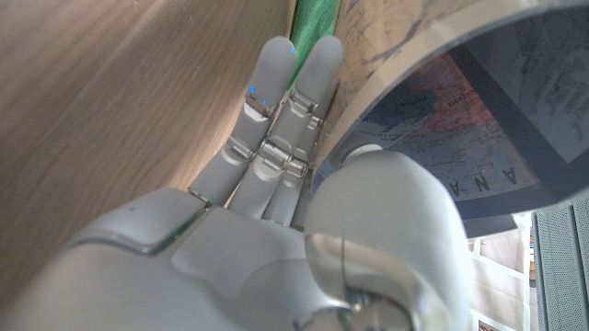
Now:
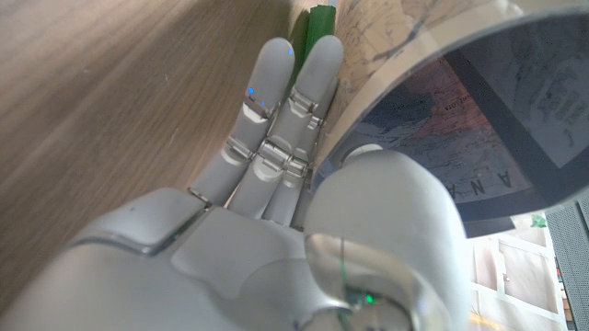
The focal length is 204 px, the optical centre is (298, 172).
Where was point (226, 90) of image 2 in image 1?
[238, 39]
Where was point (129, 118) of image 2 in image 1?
[163, 49]
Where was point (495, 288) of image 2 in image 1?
[472, 249]
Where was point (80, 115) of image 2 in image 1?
[132, 40]
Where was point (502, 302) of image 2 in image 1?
[476, 261]
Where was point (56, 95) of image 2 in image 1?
[117, 20]
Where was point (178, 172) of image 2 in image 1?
[198, 107]
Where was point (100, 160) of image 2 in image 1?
[144, 81]
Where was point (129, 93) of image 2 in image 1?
[164, 27]
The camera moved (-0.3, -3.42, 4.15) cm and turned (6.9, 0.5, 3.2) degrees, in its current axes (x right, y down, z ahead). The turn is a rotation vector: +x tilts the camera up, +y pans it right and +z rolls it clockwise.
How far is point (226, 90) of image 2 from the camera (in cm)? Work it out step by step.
Same point in image 1: (238, 39)
Lens distortion: small, but non-square pixels can throw off triangulation
Estimated depth ≈ 25.3 cm
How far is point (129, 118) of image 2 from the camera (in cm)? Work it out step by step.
Same point in image 1: (163, 49)
Lens distortion: small, but non-square pixels can throw off triangulation
Estimated depth ≈ 14.3 cm
